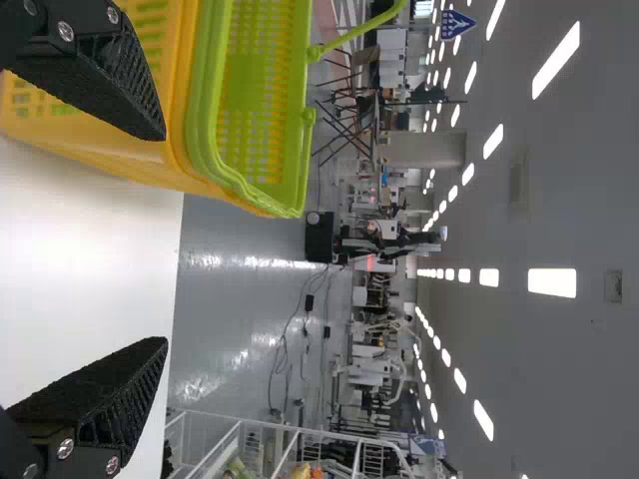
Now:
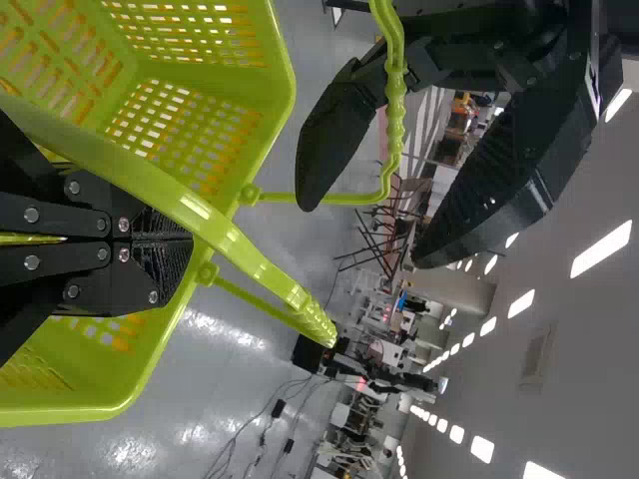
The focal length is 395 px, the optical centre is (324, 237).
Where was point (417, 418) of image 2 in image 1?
[426, 278]
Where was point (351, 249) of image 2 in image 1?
[324, 141]
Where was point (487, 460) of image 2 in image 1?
[496, 284]
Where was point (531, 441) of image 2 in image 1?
[529, 254]
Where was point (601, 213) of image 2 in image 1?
[549, 25]
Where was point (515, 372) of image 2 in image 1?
[502, 204]
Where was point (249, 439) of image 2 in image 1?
[295, 334]
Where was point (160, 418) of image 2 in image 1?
[222, 332]
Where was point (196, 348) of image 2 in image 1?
[228, 268]
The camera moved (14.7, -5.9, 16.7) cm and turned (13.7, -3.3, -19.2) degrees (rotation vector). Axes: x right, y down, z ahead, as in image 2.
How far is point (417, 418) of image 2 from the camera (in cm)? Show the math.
Same point in image 1: (426, 278)
Lens distortion: small
With the camera's turn undone = (426, 278) rotated by (-13.7, 3.3, 19.2) degrees = (421, 417)
Disparity in x = 421 - 417 = 4 px, too small to triangulate
Estimated depth ~ 878.6 cm
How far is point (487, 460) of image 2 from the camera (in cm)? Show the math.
Same point in image 1: (496, 284)
Lens distortion: small
With the camera's turn undone = (496, 284) rotated by (-13.7, 3.3, 19.2) degrees = (494, 451)
Disparity in y = 451 - 460 = -9 px, too small to triangulate
Estimated depth ~ 526.1 cm
